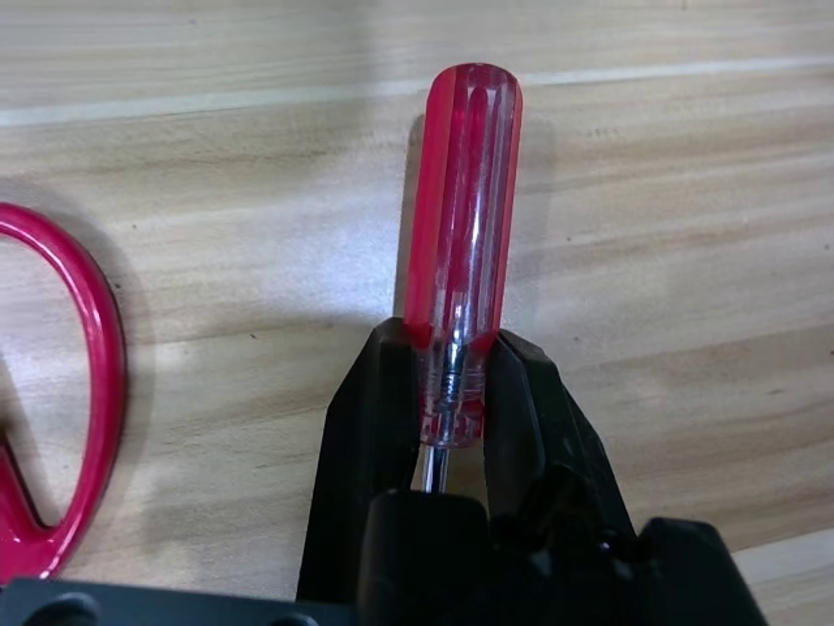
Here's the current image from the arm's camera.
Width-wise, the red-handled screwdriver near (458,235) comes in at 20 millimetres.
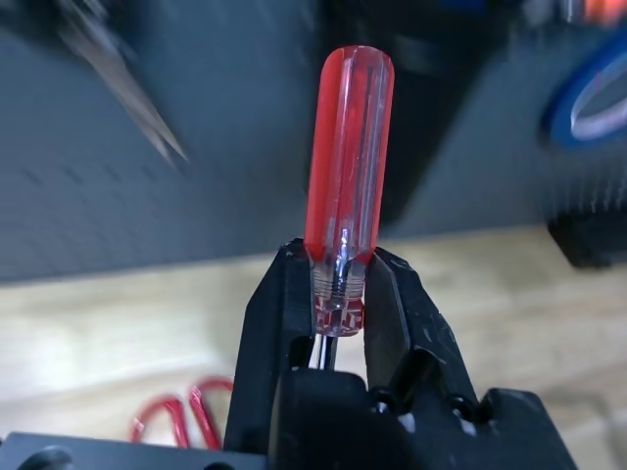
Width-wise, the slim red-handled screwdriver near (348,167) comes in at 23 millimetres.
